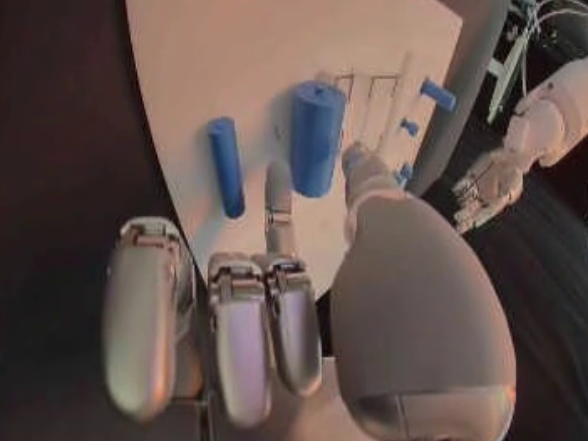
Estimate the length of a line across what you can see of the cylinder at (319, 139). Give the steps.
True size ≈ 3.0 cm
Edges: (293, 137), (339, 141)
Size in the image = √((339 - 293)² + (141 - 137)²) = 46 px
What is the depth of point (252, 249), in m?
0.188
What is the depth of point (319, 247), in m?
0.285
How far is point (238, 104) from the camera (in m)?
0.113
